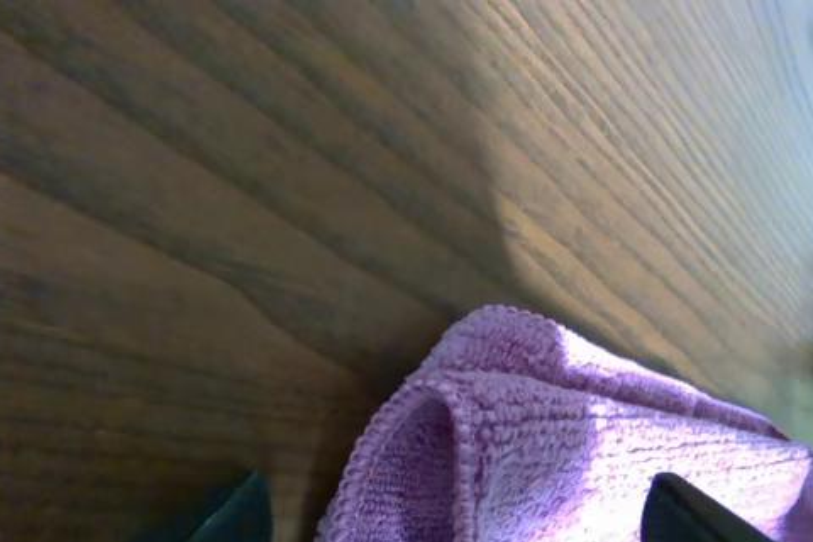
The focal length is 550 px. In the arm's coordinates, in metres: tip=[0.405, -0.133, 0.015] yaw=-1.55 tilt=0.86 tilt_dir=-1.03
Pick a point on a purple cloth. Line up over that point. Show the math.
Purple cloth: pixel (517, 446)
Where the gripper would land: (445, 500)
Gap right in the image ~ 0.009 m
Gap up in the image ~ 0.010 m
Image right, in the arm's axes = (cos(yaw), sin(yaw)) = (cos(-1.55), sin(-1.55)) = (0.021, -1.000)
Image up, in the arm's axes = (-sin(yaw), cos(yaw)) = (1.000, 0.021)
Move = gap right * image right + gap up * image up = 0.009 * (0.021, -1.000) + 0.010 * (1.000, 0.021) = (0.010, -0.009) m
Target = tip + move = (0.405, -0.133) + (0.010, -0.009) = (0.415, -0.142) m
Length of the move = sqrt(0.010**2 + (-0.009)**2) = 0.013 m
Lined up already (within 0.02 m)? 0.013 < 0.02, so yes
